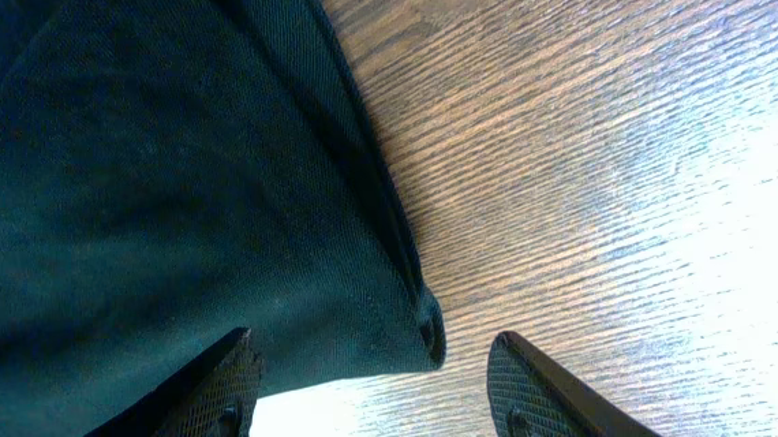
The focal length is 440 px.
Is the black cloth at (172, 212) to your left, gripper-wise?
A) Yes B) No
A) Yes
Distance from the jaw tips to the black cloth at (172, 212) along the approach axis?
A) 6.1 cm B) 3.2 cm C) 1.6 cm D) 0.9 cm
A) 6.1 cm
